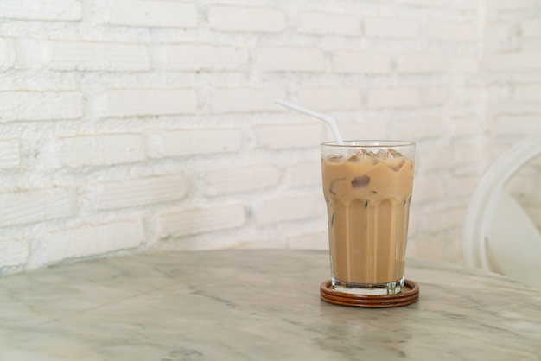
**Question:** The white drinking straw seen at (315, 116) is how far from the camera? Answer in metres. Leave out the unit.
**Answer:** 1.06

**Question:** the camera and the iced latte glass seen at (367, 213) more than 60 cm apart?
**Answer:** Yes.

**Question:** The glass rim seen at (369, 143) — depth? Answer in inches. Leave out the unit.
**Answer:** 42

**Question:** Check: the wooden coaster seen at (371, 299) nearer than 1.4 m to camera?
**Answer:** Yes.

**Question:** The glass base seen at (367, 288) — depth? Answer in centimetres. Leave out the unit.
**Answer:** 103

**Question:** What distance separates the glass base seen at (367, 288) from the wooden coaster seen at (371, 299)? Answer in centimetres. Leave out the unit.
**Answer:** 3

